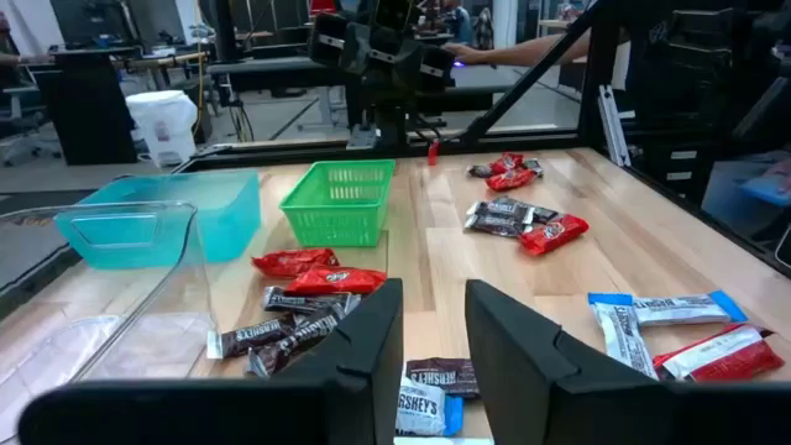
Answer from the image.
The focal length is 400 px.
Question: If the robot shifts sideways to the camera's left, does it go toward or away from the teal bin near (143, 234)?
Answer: toward

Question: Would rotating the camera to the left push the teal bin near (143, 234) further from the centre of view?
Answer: no

